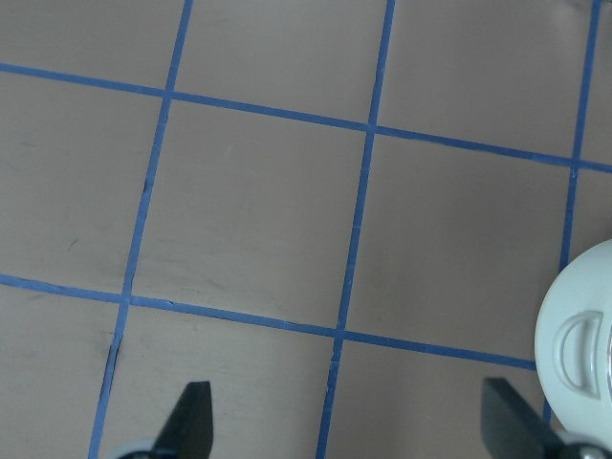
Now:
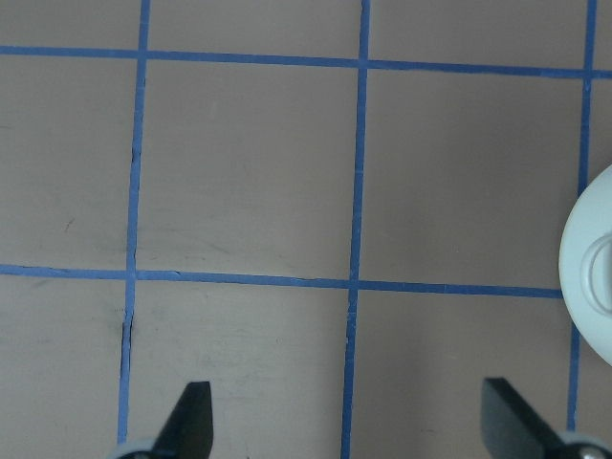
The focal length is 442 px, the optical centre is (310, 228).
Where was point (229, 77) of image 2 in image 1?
[246, 125]
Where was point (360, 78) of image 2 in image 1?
[366, 142]
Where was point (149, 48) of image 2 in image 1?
[175, 89]
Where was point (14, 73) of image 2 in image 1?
[45, 95]
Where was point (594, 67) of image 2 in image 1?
[581, 158]
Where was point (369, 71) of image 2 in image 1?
[376, 136]
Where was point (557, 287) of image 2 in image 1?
[531, 358]
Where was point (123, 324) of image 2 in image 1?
[110, 347]
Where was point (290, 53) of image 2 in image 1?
[305, 110]
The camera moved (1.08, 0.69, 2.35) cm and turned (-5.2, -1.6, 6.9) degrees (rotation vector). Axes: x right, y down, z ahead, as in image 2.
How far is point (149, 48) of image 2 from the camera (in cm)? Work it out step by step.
Match in image 1: (175, 89)
Lens distortion: small
Corrected for the turn = (175, 89) rotated by (5.2, 1.6, -6.9) degrees = (166, 62)
Parallax in x = 166 - 149 = 17 px
Pixels from centre = 166 - 310 = -144 px
Depth = (focal length · move right - pixels from centre · move ahead) / parallax = (442 · 1.08 - (-144) · 2.35) / 17 = (477.36 - (-338.4)) / 17 = 815.76 / 17 = 48.0 cm
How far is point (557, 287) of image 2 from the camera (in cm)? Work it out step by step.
Match in image 1: (531, 358)
Lens distortion: small
Corrected for the turn = (531, 358) rotated by (5.2, 1.6, -6.9) degrees = (554, 289)
Parallax in x = 554 - 557 = -3 px, too small to triangulate
Estimated depth ≈ 47.4 cm
